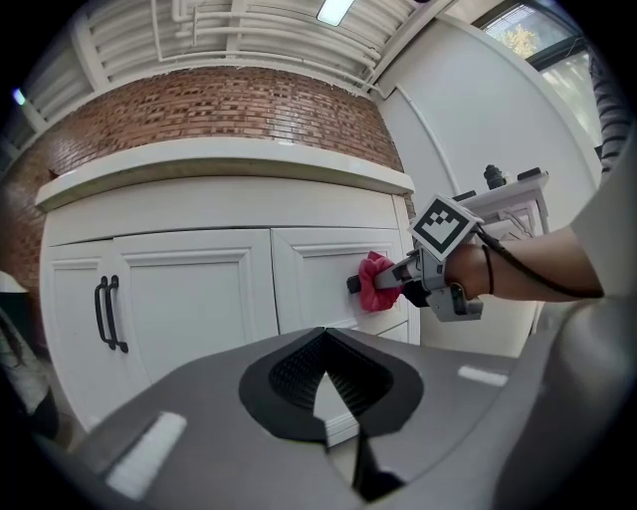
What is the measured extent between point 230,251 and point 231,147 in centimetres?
15.7

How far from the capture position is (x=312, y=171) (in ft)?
0.793

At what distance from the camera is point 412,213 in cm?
108.5

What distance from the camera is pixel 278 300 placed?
0.217 metres

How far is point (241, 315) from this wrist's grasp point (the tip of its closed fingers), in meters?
0.151

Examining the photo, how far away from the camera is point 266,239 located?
8.73 inches

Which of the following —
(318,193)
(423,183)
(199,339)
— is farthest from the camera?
(423,183)

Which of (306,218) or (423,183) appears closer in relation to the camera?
(306,218)

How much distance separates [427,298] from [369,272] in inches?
4.01

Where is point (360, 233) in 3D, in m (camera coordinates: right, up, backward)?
(0.081, 0.041, -0.290)

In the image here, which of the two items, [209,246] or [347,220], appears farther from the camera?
[347,220]

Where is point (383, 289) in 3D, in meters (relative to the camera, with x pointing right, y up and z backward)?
(0.113, -0.062, -0.250)

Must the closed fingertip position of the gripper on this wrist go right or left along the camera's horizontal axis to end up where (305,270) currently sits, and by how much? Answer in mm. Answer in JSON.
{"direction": "left", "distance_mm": 32}

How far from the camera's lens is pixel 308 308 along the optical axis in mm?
234

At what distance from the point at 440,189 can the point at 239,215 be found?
1.293 metres

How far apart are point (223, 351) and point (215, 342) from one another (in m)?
0.018

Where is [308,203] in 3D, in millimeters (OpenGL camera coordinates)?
(-21, 89, -256)

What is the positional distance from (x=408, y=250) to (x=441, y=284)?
0.661 feet

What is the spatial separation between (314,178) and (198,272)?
0.805 ft

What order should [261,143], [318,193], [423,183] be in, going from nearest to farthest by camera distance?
[261,143] → [318,193] → [423,183]

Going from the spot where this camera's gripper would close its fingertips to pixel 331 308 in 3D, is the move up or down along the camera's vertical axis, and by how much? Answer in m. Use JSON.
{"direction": "down", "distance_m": 0.040}

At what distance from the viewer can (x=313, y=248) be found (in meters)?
0.249

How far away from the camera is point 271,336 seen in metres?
0.204

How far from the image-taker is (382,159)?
1030mm

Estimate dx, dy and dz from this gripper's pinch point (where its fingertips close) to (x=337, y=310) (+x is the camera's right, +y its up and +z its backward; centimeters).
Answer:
(2.4, -4.5, -14.5)

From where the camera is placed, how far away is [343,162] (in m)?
0.252
